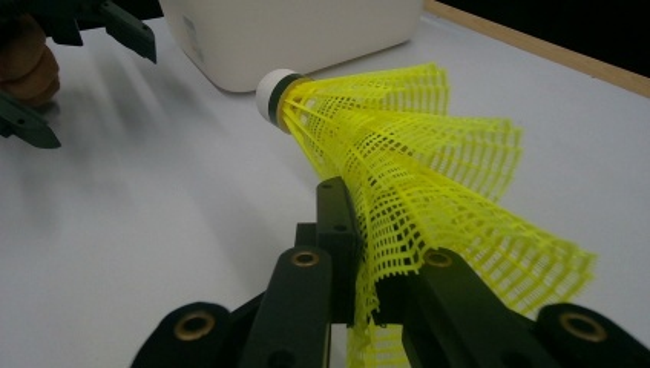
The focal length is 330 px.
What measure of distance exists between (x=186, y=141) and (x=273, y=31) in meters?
0.113

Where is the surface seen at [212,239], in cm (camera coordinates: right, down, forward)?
(-6.5, 3.2, 19.3)

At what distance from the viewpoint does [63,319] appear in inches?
6.30

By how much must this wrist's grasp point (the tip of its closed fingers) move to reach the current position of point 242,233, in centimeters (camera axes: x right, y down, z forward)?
(-5.7, 2.3, 8.4)

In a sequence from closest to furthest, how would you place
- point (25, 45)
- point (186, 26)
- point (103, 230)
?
point (103, 230), point (25, 45), point (186, 26)

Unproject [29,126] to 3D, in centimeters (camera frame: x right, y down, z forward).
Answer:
(-15.6, -3.0, 17.5)

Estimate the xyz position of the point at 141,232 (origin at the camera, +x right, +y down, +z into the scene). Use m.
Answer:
(-0.108, 0.029, 0.197)

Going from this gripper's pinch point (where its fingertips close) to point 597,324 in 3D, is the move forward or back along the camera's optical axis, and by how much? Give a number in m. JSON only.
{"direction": "back", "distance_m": 0.058}

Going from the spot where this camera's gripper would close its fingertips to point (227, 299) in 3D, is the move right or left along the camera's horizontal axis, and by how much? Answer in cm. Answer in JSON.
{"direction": "left", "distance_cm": 5.8}

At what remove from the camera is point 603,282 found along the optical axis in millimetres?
176

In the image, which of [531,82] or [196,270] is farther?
[531,82]

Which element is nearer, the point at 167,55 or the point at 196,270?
the point at 196,270

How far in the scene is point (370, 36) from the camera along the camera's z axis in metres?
0.331

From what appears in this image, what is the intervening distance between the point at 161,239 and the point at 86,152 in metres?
0.114

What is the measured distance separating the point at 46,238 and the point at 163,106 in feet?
0.460

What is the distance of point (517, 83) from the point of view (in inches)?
12.60

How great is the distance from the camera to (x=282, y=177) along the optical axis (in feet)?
0.751

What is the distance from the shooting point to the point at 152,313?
163mm

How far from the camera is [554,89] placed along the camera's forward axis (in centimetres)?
31.2

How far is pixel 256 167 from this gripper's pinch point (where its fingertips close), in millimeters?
137

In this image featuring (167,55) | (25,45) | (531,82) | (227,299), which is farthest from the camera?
(167,55)

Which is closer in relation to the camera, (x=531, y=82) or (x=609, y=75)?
(x=531, y=82)

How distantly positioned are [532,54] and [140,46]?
0.384 metres

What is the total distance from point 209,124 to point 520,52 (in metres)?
0.340

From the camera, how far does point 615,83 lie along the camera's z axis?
0.357m

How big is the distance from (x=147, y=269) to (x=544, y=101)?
33.8 cm

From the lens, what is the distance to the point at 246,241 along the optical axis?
19.2 cm
